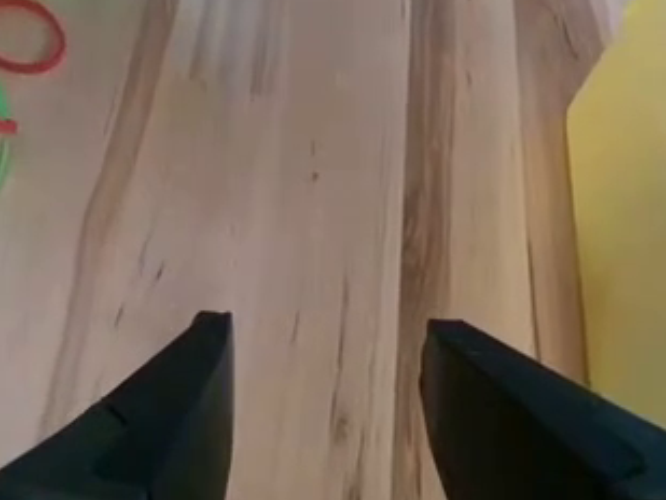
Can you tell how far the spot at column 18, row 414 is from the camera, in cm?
17.5 cm.
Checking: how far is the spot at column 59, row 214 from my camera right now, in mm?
200 mm.
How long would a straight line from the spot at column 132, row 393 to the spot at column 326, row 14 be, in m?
0.215 m.
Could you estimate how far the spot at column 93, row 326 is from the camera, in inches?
7.5 in.
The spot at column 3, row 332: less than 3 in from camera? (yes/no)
No.
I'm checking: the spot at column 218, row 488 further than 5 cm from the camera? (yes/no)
Yes.
